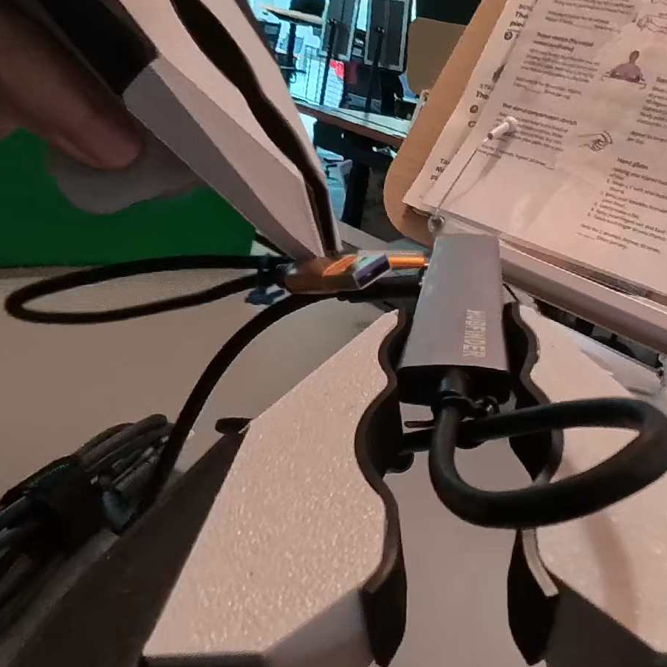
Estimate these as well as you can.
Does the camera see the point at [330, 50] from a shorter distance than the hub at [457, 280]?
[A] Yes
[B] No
[B] No
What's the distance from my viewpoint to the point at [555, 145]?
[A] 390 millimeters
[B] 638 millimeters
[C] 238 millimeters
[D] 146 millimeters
[A] 390 millimeters
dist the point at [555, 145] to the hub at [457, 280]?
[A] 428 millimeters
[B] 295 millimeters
[B] 295 millimeters
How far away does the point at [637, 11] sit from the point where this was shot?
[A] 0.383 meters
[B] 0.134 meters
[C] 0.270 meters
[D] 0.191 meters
[A] 0.383 meters
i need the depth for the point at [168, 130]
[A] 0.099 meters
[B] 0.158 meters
[B] 0.158 meters
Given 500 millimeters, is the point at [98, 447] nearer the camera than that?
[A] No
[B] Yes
[B] Yes
